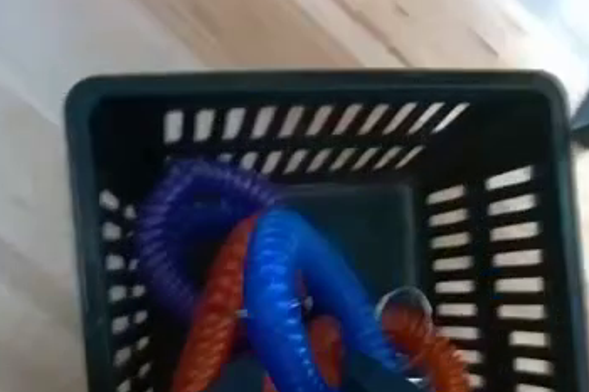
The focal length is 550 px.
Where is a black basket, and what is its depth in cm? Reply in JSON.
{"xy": [413, 157], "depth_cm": 16.0}
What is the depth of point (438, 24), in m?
0.182
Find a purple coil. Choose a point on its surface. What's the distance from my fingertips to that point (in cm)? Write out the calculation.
Where the fingertips would meet: at (312, 367), depth ≈ 10.9 cm
Purple coil: at (207, 194), depth ≈ 13.9 cm
Ahead = object depth - fingertip depth = 13.9 - 10.9 = 3.0 cm
Right of the fingertips ≈ -2.4 cm
Down from the fingertips ≈ -3.9 cm
Straight-line distance = √(ahead² + right² + down²) = √(3.0² + (-2.4)² + (-3.9)²) = 5.5 cm
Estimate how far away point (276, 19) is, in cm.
17.2
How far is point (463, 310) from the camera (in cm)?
16.1
